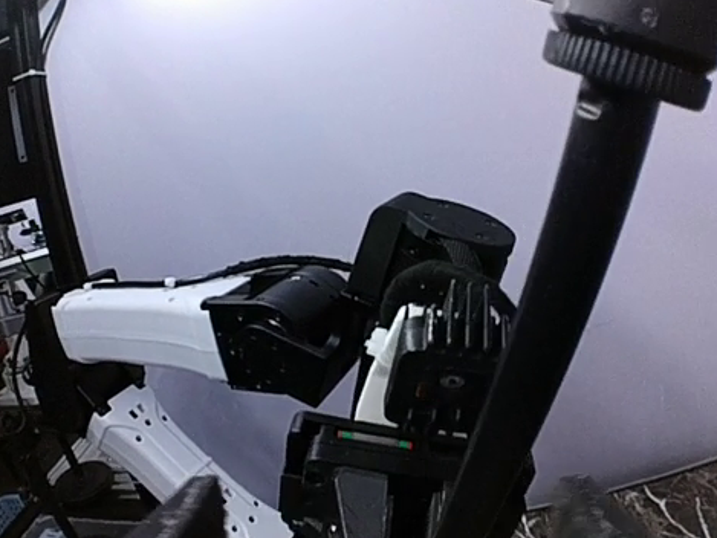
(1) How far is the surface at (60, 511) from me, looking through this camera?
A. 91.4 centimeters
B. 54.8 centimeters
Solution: B. 54.8 centimeters
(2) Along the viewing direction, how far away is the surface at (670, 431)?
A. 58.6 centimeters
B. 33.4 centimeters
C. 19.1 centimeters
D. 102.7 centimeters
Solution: A. 58.6 centimeters
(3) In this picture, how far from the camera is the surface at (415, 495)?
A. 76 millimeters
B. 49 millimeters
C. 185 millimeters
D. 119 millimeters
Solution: C. 185 millimeters
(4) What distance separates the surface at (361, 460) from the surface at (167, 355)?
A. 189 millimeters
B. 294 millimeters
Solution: A. 189 millimeters
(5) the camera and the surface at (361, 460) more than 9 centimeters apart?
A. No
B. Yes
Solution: B. Yes
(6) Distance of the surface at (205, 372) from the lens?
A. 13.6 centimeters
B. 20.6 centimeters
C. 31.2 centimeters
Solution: C. 31.2 centimeters
